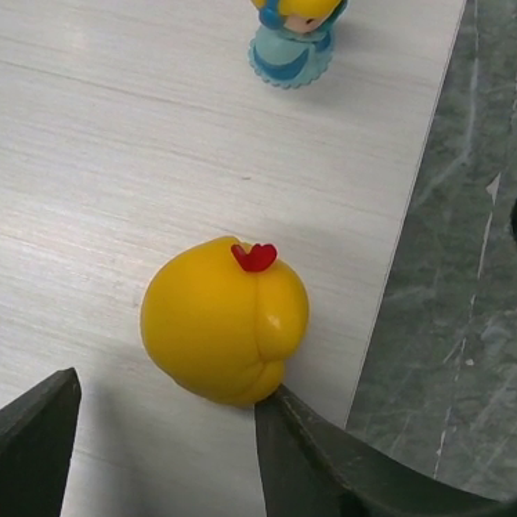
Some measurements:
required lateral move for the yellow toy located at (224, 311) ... Right
